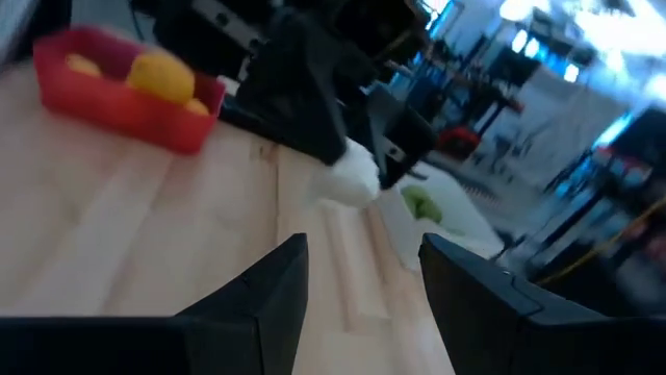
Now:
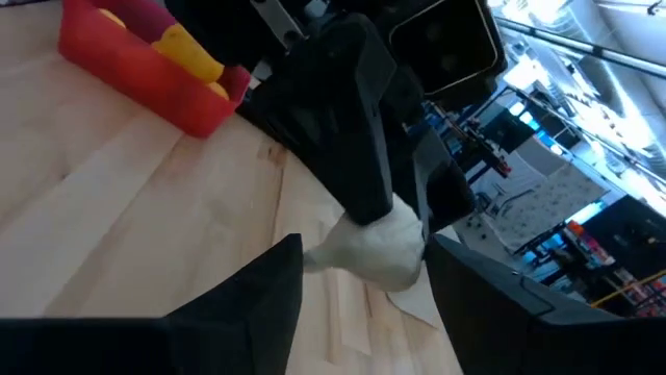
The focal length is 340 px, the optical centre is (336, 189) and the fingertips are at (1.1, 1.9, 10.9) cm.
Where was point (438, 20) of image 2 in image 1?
[364, 1]
